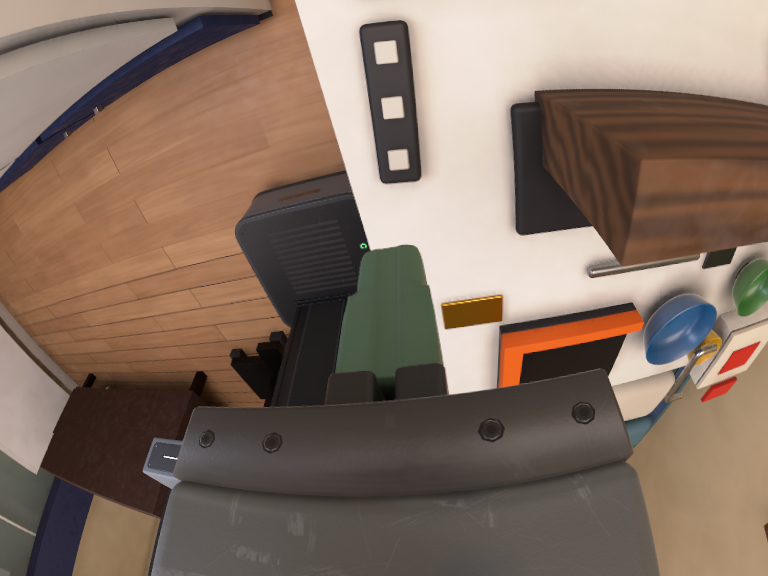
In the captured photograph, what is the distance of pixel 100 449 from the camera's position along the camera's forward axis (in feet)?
5.254

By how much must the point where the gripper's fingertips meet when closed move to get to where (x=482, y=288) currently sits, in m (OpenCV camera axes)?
(0.130, 0.001, 0.342)

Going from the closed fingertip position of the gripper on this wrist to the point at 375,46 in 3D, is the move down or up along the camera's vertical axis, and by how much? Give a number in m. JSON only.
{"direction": "up", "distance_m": 0.214}

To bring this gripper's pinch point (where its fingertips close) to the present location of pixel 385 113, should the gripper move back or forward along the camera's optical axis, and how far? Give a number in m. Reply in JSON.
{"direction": "forward", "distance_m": 0.174}

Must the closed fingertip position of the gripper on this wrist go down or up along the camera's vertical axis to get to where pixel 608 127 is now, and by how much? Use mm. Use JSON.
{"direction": "up", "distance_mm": 112}

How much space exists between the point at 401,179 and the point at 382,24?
6.33 inches

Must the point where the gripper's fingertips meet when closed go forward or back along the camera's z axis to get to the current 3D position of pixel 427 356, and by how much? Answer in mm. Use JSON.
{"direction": "back", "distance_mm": 50}

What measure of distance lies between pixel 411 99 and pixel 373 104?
0.120ft

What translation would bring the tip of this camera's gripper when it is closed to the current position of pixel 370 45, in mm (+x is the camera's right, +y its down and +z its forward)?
(-18, -218, 133)

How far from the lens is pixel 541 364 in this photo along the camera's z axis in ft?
1.844

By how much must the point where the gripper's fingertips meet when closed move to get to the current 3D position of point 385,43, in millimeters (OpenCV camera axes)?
(-5, -216, 129)

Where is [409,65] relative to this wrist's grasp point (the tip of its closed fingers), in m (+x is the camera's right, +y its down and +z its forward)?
(0.017, -0.203, 0.147)

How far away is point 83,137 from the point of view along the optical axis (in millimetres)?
987

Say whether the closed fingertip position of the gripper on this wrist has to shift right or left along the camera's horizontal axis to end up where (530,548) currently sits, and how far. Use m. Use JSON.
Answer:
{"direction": "right", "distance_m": 0.016}

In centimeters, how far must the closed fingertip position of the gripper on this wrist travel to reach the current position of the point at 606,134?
18.3

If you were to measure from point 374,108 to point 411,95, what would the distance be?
0.123 feet

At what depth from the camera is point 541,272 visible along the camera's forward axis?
450 millimetres

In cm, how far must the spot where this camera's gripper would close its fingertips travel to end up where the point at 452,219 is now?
29.3

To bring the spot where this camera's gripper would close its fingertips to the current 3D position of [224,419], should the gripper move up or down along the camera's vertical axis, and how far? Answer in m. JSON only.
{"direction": "down", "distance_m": 0.031}

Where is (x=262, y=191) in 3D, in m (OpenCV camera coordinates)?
(-0.416, -0.330, 1.125)
